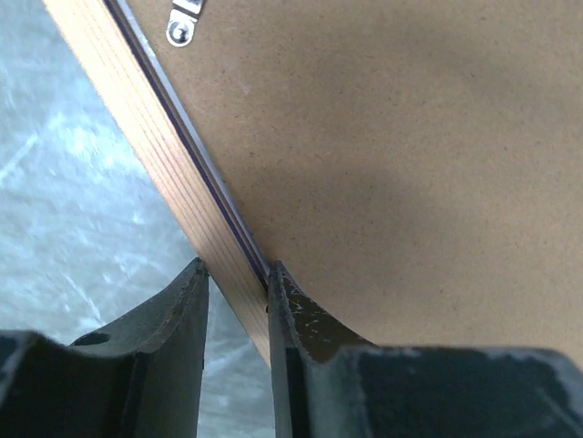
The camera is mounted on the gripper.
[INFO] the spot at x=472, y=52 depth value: 13.7 cm
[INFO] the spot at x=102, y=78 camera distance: 11.6 cm
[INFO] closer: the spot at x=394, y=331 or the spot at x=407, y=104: the spot at x=407, y=104
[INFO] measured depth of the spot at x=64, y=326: 17.8 cm
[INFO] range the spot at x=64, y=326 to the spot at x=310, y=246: 12.4 cm
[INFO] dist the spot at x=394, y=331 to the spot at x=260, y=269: 6.9 cm
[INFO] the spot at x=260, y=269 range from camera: 15.8 cm
